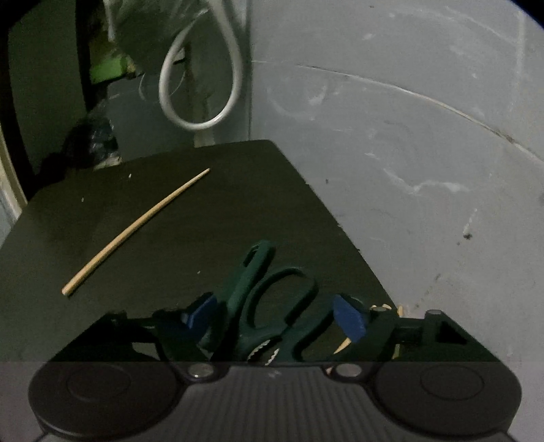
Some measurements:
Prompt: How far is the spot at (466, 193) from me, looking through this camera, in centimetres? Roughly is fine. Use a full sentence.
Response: The distance from the camera to the spot at (466, 193) is 10 centimetres.

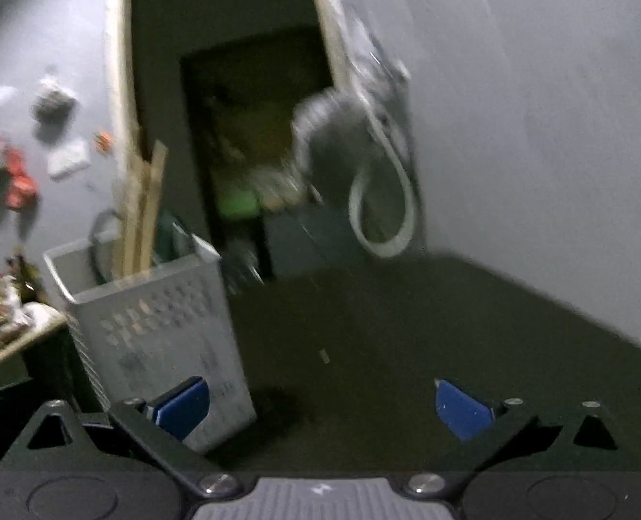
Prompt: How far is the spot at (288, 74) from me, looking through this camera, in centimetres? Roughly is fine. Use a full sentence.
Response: The distance from the camera to the spot at (288, 74) is 213 centimetres.

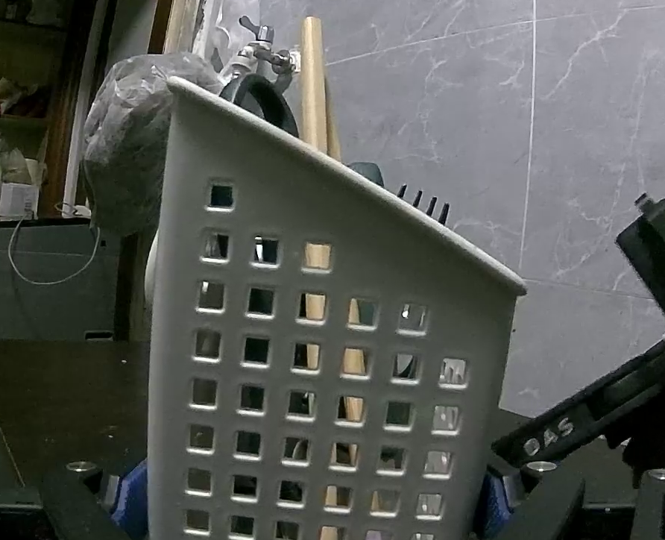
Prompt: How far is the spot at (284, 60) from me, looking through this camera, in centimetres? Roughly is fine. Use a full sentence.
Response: The distance from the camera to the spot at (284, 60) is 90 centimetres.

